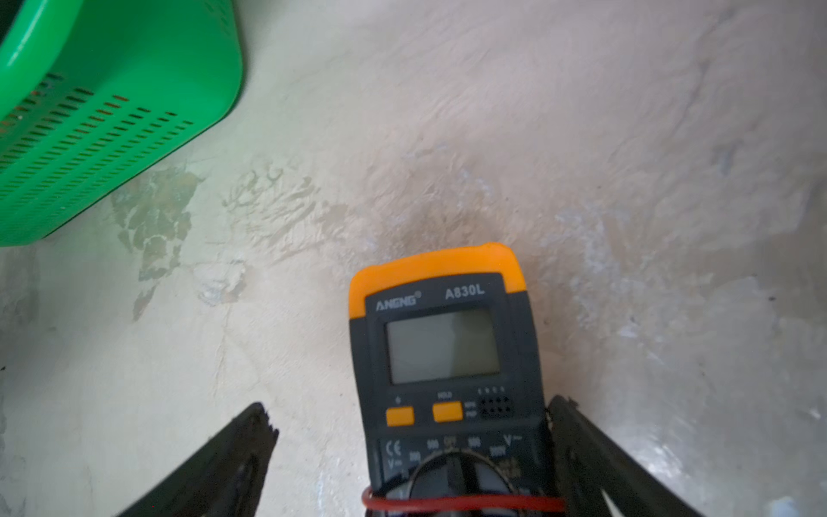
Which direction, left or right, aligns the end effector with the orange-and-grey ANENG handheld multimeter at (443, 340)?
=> Right
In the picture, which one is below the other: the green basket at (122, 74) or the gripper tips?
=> The gripper tips
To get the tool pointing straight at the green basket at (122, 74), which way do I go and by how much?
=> 13.9 cm to the left; 9.9 cm up
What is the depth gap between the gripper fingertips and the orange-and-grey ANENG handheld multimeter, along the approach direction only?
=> 1.5 cm
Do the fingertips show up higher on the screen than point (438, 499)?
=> Yes
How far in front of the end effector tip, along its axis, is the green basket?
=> 9.7 cm
